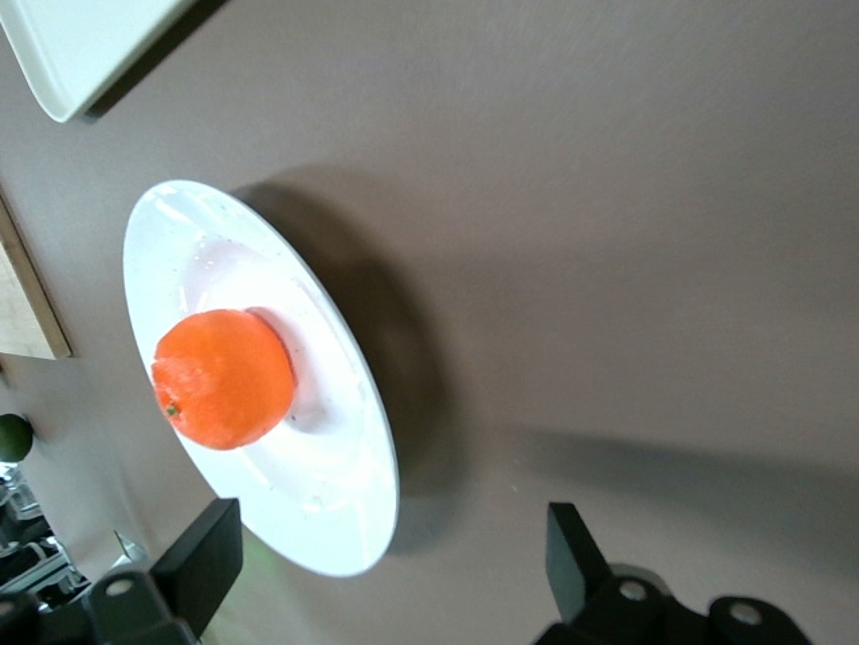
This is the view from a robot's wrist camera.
Q1. To aim at the orange at (222,370), where should the TCP go, across and up or down? (in centimetres)
A1. It needs 8.8 cm to the left and 2.8 cm up.

Q2. What left-right shift would put the TCP in line with the white plate at (314,484)? (in centimetres)
A2. Looks like 5.5 cm to the left.

Q3. How far is it, along the gripper's heading, from the fingertips to the white plate at (314,484)? (in centimetres)
A3. Around 12.7 cm forward.

Q4. How much more must the gripper move forward for its fingers to be level with the orange at (222,370)? (in centimetres)
A4. Still 8.7 cm.

